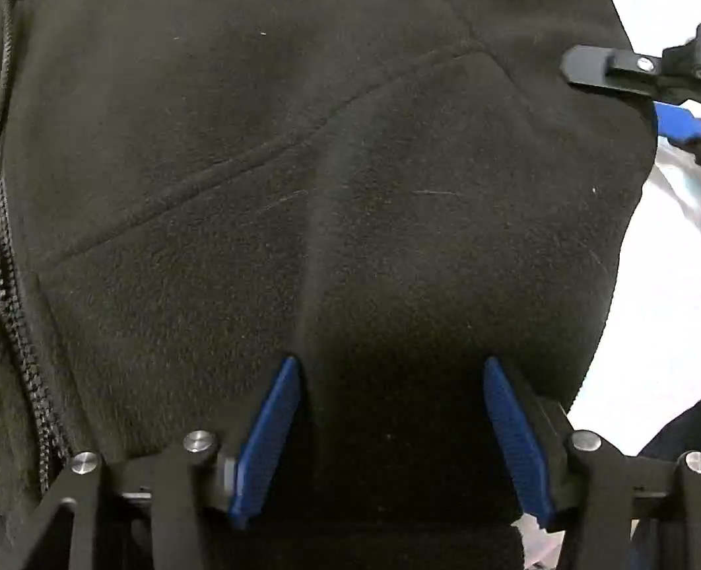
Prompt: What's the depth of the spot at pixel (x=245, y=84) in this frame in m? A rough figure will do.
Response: 0.15

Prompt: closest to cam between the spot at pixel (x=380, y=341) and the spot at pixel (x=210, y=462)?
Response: spot at pixel (x=210, y=462)

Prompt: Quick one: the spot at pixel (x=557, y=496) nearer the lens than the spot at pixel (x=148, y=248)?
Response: yes

